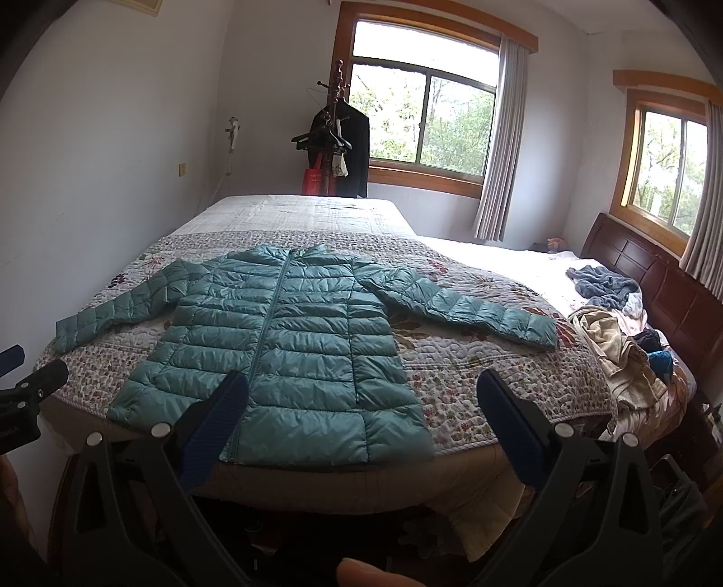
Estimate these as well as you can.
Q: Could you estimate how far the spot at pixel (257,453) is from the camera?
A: Seen from the camera, the spot at pixel (257,453) lies at a depth of 10.5 inches.
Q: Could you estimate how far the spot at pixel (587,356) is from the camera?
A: Seen from the camera, the spot at pixel (587,356) lies at a depth of 18.4 inches.
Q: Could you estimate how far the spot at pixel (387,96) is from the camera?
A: Seen from the camera, the spot at pixel (387,96) lies at a depth of 76.5 inches.
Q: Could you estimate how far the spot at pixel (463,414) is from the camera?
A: Seen from the camera, the spot at pixel (463,414) lies at a depth of 14.3 inches.
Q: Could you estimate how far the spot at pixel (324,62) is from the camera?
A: Seen from the camera, the spot at pixel (324,62) lies at a depth of 63.6 inches.
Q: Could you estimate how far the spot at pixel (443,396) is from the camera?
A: Seen from the camera, the spot at pixel (443,396) lies at a depth of 15.5 inches.
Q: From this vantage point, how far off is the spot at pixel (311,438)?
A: Along the camera's viewing axis, the spot at pixel (311,438) is 11.3 inches out.
